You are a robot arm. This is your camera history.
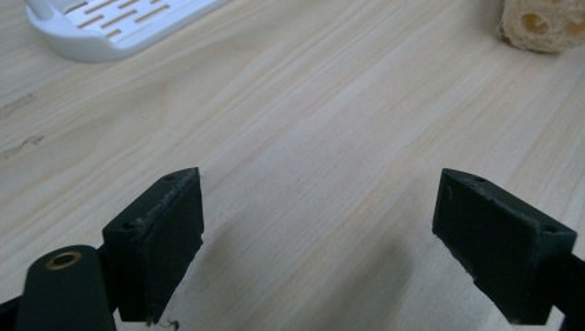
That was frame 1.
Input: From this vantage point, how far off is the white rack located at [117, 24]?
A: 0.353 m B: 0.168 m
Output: B
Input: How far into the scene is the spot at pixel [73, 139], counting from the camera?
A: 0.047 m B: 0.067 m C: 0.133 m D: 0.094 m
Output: C
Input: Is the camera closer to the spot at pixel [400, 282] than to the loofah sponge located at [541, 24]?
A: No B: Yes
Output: B
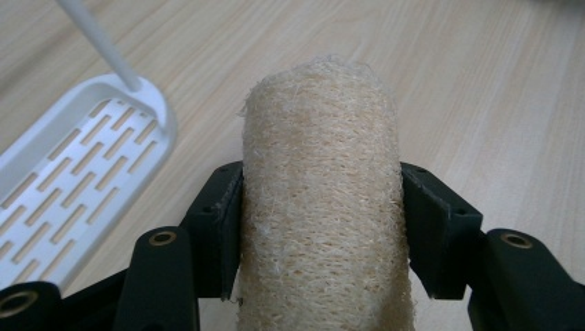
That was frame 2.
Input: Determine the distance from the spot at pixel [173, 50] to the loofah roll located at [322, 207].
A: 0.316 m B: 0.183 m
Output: B
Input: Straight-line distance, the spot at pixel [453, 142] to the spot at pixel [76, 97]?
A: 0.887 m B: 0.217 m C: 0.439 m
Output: B
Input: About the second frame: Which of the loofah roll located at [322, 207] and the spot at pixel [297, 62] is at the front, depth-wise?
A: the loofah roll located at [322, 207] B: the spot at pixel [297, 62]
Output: A
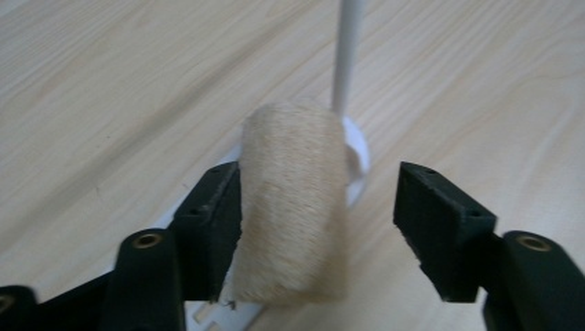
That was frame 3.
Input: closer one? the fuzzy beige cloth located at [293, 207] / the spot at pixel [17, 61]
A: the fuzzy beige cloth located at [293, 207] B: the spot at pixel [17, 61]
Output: A
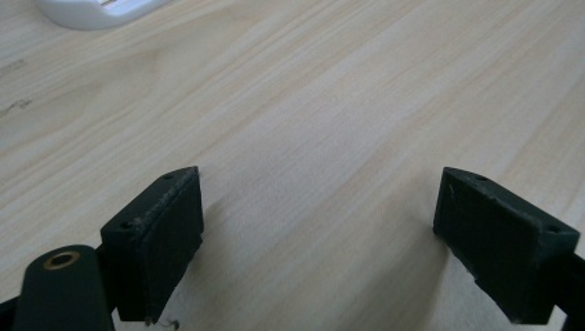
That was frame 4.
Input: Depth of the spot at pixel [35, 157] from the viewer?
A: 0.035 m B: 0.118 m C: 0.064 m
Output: B
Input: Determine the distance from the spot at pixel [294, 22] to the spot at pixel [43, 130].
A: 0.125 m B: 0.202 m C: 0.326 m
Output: A
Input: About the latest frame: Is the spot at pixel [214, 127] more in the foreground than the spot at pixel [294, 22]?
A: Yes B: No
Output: A
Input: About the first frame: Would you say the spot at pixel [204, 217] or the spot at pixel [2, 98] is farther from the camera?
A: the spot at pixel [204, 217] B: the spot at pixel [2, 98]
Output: B
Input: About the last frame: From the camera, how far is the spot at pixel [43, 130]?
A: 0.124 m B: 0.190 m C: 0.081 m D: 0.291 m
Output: A
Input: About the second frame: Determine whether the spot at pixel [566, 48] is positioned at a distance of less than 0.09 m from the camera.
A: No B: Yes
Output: A
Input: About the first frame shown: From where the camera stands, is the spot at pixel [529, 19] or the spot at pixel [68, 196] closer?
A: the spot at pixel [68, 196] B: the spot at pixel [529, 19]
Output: A
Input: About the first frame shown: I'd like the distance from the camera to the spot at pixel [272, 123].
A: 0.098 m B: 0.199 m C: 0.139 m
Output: C
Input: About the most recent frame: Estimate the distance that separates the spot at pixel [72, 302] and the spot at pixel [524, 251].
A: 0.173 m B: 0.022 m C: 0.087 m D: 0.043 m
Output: C
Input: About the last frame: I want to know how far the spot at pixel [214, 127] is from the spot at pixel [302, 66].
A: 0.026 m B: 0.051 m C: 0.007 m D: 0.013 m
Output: B
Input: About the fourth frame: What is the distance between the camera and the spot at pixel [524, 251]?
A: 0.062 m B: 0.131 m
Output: A
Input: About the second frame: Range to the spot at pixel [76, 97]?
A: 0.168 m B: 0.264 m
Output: A
